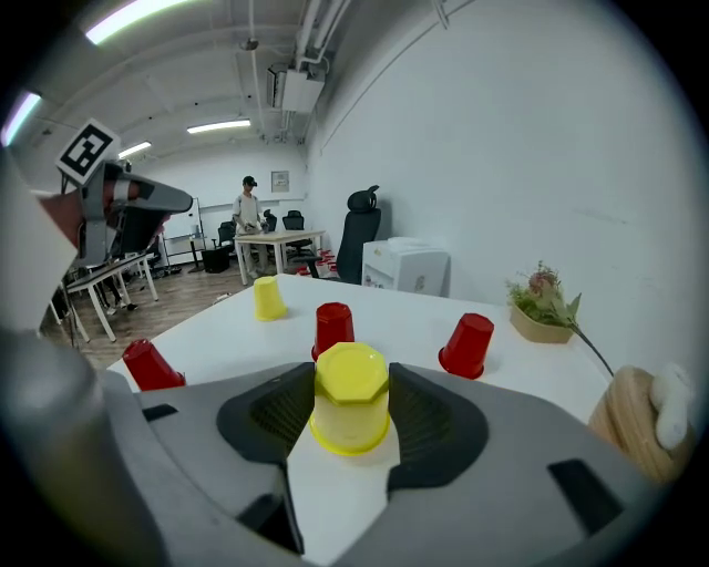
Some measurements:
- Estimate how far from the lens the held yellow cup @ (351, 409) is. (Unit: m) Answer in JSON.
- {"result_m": 0.08}
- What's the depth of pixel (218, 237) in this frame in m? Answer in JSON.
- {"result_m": 3.67}
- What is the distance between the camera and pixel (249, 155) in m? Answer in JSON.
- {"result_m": 3.29}
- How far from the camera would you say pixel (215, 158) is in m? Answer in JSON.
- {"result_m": 2.94}
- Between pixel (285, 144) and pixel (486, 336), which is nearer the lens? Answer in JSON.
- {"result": "pixel (486, 336)"}
